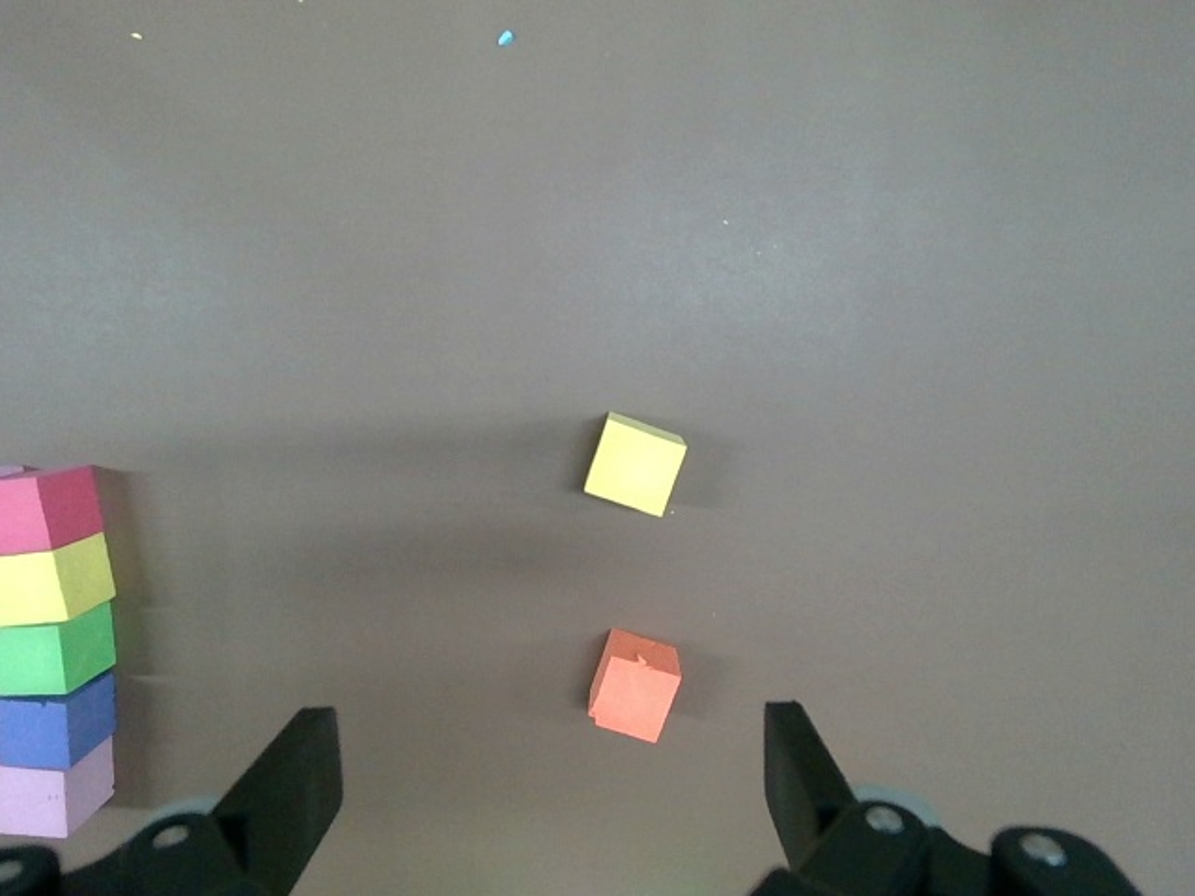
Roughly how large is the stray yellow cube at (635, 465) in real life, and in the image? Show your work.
True size ≈ 6.2 cm
Edge pixels: (622, 505), (648, 427)
Apparent size = √((648 - 622)² + (505 - 427)²) = 82 px
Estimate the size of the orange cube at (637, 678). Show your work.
True size ≈ 7.6 cm
Edge pixels: (620, 731), (650, 641)
Apparent size = √((650 - 620)² + (731 - 641)²) = 95 px
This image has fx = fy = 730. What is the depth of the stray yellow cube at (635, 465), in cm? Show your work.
Depth = focal length · true size / apparent size = 730 · 6.2 / 82 = 55.2 cm
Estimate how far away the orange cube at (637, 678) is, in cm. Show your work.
Depth = focal length · true size / apparent size = 730 · 7.6 / 95 = 58.4 cm
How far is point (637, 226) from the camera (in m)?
0.572
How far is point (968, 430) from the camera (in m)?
0.592
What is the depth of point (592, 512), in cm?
61.2
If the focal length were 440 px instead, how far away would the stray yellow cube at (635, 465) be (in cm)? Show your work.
Depth = focal length · true size / apparent size = 440 · 6.2 / 82 = 33.3 cm
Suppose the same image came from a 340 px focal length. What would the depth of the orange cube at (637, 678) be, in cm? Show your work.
Depth = focal length · true size / apparent size = 340 · 7.6 / 95 = 27.2 cm
